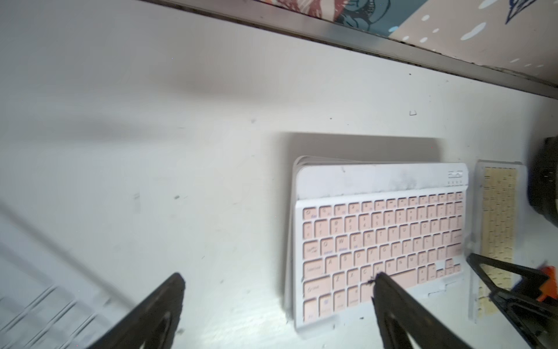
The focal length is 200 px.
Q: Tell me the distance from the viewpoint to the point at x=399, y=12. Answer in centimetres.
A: Approximately 23.5 centimeters
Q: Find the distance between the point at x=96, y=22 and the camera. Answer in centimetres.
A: Approximately 14.9 centimeters
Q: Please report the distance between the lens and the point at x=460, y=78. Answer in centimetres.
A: Approximately 29.9 centimeters
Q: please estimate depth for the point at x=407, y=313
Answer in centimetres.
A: Approximately 7.2 centimeters
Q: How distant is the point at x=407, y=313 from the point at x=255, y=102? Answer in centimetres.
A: Approximately 17.8 centimeters
